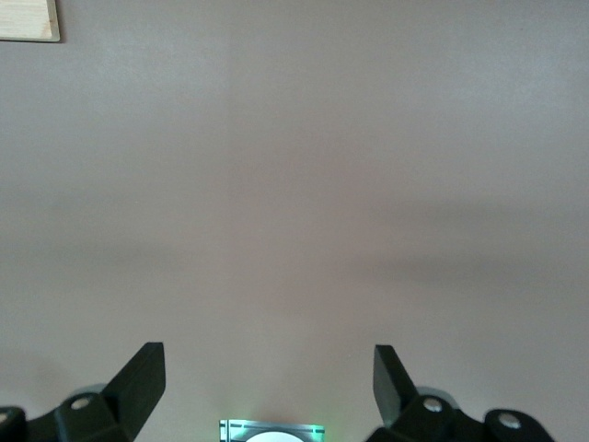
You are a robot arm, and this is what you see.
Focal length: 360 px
How far back from the lens is the point at pixel x=28, y=20? Answer in m. Tell me briefly.
Close to 0.472 m.
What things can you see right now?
I can see a pale surface, the corner of a light wooden object, my two black gripper fingers, and a small item with a white rounded shape and teal edges.
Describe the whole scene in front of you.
Most of my view is a plain, pale greyish surface with soft shading. The corner of a light wooden object shows at the top left, and my two black gripper fingers reach in from the bottom. Between the fingers, at the bottom edge, part of an item with glowing teal edges and a white rounded shape is visible.
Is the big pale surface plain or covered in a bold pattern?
Plain, with faint smudgy shading
